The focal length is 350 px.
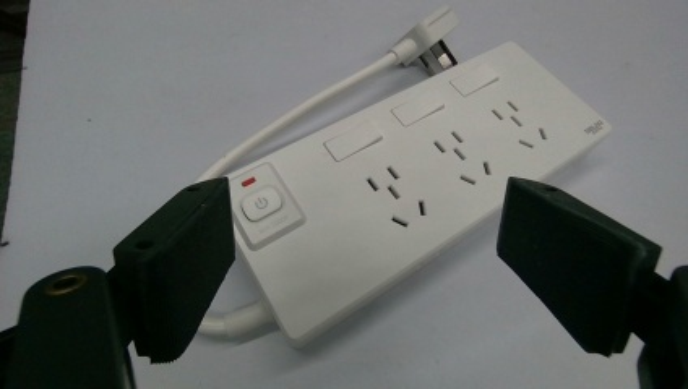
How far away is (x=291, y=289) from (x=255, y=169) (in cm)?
6.2

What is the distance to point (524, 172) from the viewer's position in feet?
0.605

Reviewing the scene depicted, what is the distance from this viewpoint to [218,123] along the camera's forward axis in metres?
0.219

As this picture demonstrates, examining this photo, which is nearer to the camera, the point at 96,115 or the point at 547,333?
the point at 547,333

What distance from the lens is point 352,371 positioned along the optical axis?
0.526ft

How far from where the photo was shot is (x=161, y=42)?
0.810 feet

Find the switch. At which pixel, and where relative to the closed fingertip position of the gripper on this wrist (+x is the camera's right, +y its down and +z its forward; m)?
(262, 205), offset (-0.048, 0.003, 0.054)

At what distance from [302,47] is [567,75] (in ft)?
0.633

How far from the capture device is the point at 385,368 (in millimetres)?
162

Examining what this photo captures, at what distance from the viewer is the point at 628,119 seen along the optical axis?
23.9 cm

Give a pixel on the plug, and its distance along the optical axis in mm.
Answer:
[430, 38], 217 mm

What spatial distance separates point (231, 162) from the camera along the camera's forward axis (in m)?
0.196

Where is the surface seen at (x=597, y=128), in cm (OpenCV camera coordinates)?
(14.6, -3.8, 20.0)

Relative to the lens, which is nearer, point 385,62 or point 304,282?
point 304,282

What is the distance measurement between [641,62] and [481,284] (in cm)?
22.9

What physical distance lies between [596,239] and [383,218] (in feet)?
0.330

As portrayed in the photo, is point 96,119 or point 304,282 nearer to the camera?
point 304,282

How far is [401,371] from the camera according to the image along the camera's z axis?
0.529 feet

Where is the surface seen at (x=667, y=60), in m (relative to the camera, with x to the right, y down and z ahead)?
(0.247, -0.102, 0.267)
